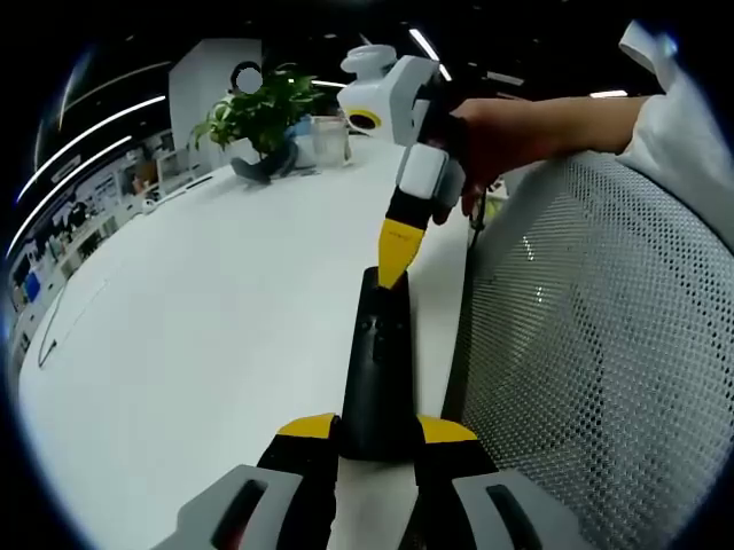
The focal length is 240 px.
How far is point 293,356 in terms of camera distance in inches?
6.07

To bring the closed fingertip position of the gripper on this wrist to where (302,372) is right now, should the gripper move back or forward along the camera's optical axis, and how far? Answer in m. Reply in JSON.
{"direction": "forward", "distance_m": 0.020}

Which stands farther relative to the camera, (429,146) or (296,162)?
(296,162)

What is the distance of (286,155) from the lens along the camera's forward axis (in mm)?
504

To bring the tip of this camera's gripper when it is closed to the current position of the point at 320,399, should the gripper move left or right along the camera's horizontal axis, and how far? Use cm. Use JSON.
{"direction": "left", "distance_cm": 3.2}

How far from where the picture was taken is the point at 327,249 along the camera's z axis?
25.2cm

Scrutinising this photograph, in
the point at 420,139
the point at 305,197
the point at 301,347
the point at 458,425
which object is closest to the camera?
the point at 458,425

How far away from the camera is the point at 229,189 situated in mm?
490

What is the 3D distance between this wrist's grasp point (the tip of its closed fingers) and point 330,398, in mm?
29

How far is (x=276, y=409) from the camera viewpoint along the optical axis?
0.125m

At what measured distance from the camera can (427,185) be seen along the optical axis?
0.388 ft

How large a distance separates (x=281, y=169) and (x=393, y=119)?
19.36 inches

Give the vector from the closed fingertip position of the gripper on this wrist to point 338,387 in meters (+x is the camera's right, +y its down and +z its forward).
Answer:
(-0.022, 0.006, 0.013)

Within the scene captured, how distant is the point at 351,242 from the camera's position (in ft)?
0.861

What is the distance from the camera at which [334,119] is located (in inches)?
18.45

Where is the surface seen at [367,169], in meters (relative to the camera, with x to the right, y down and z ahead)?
(-0.029, -0.299, 0.524)

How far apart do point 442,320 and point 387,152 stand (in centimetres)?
70.9

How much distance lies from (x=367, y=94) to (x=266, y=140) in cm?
54.3

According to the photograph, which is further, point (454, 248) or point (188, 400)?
point (454, 248)

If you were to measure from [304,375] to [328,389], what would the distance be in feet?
0.063

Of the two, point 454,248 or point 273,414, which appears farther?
point 454,248

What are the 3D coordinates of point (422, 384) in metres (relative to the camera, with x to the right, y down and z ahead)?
(0.025, 0.053, 0.134)

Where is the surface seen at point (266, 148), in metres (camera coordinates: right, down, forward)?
(-0.298, -0.385, 0.505)

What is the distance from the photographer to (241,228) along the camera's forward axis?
12.17 inches

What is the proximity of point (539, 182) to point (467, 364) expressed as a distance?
0.550 feet

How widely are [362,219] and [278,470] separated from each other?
292mm

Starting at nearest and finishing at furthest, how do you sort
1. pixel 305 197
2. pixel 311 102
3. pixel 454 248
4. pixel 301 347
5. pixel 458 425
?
pixel 458 425, pixel 301 347, pixel 454 248, pixel 305 197, pixel 311 102
